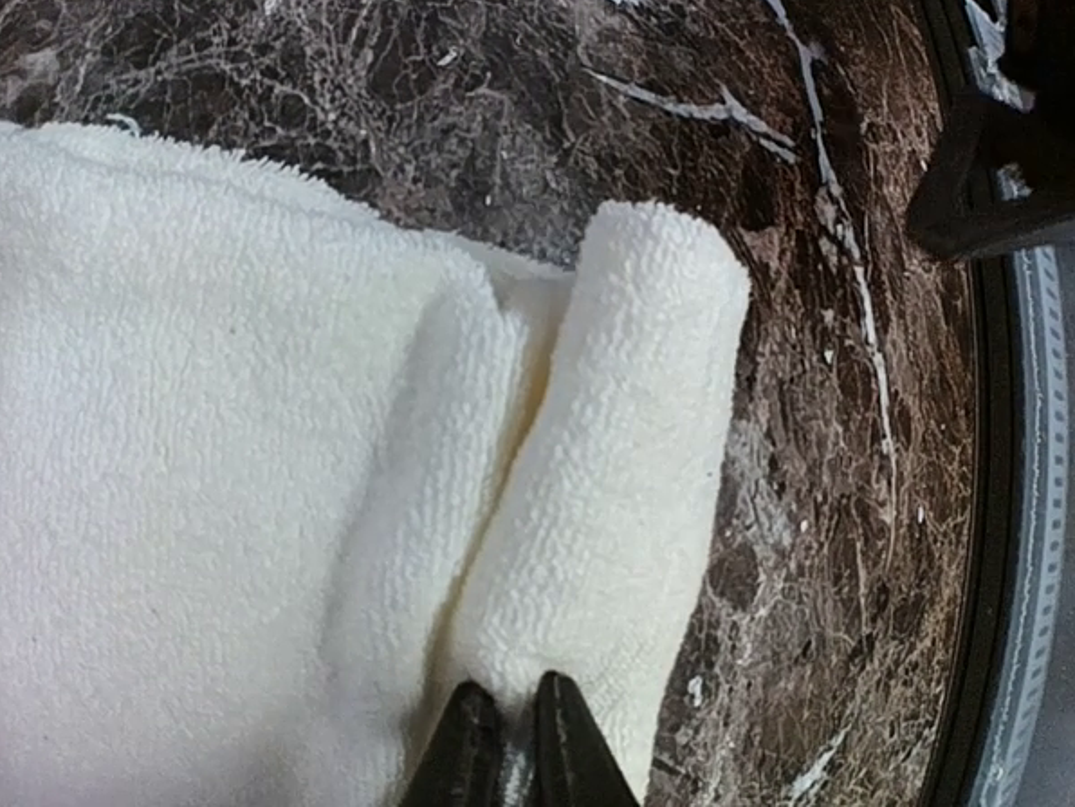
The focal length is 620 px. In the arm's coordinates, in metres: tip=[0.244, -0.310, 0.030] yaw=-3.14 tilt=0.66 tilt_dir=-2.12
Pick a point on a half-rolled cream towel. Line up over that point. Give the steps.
Half-rolled cream towel: pixel (294, 463)
Spot straight below the gripper: (517, 703)
Gap right in the picture ≈ -0.034 m
Gap up in the picture ≈ 0.041 m
Picture right, in the arm's axes = (cos(yaw), sin(yaw)) = (cos(-3.14), sin(-3.14)) = (-1.000, -0.002)
Picture up, in the arm's axes = (-sin(yaw), cos(yaw)) = (0.002, -1.000)
Move = gap right × picture right + gap up × picture up = -0.034 × (-1.000, -0.002) + 0.041 × (0.002, -1.000) = (0.034, -0.041) m
New position = tip + move = (0.244, -0.310) + (0.034, -0.041) = (0.278, -0.351) m
Length of the move = √(0.034² + (-0.041)²) = 0.053 m
Lined up before the move (within 0.02 m)? 0.053 ≥ 0.02, so no
